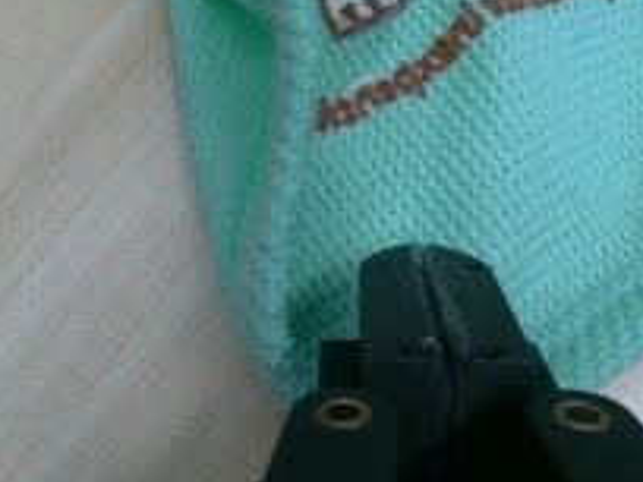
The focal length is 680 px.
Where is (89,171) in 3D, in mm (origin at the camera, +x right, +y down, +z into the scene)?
(-39, -12, 119)

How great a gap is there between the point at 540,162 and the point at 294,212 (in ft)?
0.128

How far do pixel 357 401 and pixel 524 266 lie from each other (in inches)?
1.58

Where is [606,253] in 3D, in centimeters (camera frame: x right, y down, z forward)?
(4.3, 0.2, 10.0)

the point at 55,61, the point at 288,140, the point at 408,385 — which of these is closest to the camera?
the point at 408,385

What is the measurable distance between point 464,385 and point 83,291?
0.219 ft

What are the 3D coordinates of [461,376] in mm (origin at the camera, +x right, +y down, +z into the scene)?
(16, 15, 74)

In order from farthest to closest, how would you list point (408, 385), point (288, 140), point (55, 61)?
point (55, 61) → point (288, 140) → point (408, 385)

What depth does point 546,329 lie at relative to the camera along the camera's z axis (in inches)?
3.76

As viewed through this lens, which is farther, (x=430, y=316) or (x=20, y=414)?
(x=20, y=414)

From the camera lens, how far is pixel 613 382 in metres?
0.095

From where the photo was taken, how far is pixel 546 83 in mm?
108

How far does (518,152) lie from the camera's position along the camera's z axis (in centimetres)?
10.2

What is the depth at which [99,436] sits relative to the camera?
105 millimetres

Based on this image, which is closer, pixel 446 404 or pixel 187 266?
pixel 446 404

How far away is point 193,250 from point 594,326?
6.4 centimetres

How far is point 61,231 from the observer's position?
0.378 ft

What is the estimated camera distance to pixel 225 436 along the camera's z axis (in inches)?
4.17

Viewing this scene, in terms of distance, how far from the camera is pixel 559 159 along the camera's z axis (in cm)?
10.5

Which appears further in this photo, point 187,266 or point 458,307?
point 187,266

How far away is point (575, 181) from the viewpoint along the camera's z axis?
10.4 cm

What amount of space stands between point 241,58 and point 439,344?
0.054 m
